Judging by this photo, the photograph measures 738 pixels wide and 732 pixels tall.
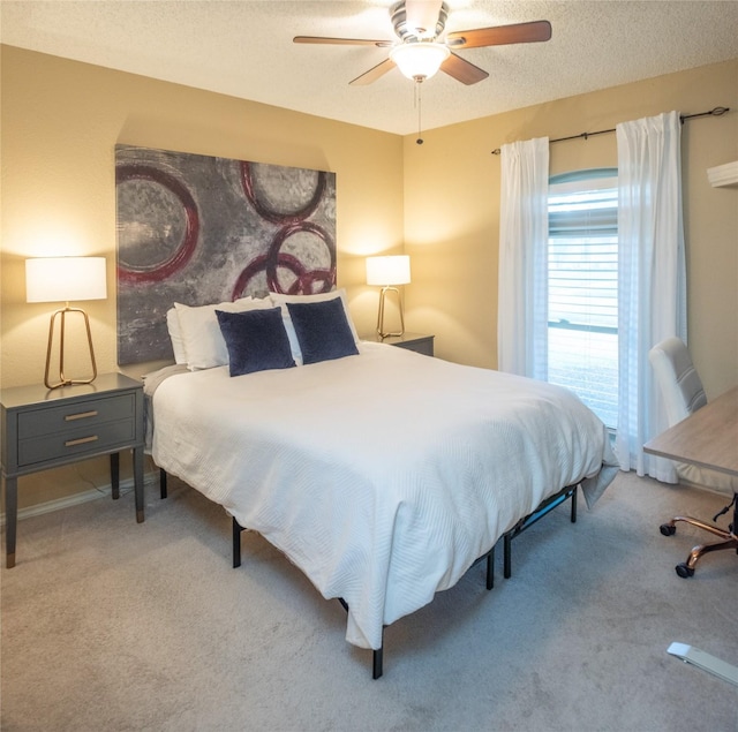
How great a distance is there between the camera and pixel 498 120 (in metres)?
4.27

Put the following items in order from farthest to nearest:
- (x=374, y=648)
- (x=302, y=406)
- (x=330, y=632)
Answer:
(x=302, y=406) > (x=330, y=632) > (x=374, y=648)

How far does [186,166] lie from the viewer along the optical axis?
11.5ft

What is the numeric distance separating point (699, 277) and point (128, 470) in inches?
152

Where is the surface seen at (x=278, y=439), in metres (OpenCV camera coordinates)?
(-0.38, 0.31, 2.25)

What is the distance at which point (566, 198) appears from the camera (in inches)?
157

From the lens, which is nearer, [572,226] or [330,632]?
[330,632]

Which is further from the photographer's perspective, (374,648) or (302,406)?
(302,406)

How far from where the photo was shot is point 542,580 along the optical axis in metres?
2.45

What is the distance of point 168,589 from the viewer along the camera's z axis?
2422 millimetres

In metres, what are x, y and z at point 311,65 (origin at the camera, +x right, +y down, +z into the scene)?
(-0.34, -1.77, 3.16)

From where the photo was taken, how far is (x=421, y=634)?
2105mm

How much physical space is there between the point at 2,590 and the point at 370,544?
1801 mm

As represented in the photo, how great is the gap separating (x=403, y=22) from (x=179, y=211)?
1846mm

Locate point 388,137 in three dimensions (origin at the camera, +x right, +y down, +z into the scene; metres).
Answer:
(0.17, -2.07, 4.88)

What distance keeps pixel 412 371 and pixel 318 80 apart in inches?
77.0

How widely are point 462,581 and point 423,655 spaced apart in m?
0.52

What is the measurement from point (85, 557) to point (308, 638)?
133cm

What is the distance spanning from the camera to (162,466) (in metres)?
3.06

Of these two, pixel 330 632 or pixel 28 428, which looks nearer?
pixel 330 632

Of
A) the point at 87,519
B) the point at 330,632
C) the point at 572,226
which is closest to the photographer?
the point at 330,632

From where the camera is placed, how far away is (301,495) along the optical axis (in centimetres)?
209

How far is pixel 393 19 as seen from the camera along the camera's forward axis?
246cm
